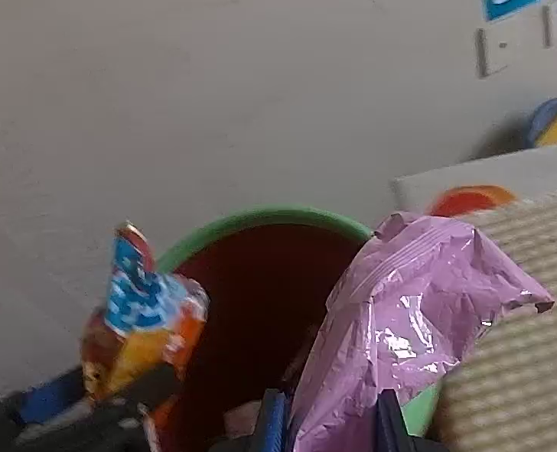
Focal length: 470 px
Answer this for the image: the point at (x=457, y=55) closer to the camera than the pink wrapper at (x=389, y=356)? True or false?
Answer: False.
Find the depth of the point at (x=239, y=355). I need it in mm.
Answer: Roughly 430 millimeters from the viewpoint.
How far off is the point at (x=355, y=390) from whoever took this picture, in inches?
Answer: 4.3 inches.
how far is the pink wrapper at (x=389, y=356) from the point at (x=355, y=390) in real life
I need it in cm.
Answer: approx 1.4 centimeters
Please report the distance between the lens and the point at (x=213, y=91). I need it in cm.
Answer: It's roughly 52.2 centimeters from the lens.
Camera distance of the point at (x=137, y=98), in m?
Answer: Roughly 0.485 meters from the viewpoint.
